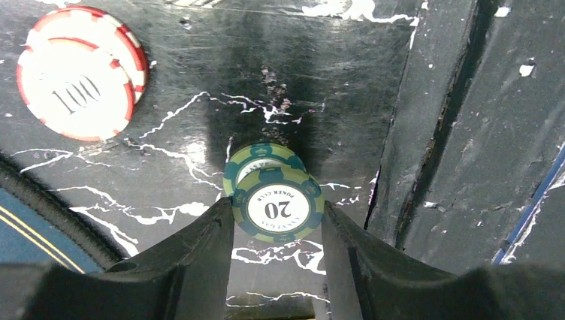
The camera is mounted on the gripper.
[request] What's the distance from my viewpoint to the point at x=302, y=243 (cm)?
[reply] 18.2 cm
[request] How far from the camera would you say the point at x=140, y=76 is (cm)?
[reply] 12.3 cm
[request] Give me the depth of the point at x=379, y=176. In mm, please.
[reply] 163 mm
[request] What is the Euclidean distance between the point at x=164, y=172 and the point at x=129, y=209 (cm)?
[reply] 3.1 cm
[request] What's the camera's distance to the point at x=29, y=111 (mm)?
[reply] 133 mm
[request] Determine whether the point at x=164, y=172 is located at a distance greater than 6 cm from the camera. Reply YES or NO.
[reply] YES
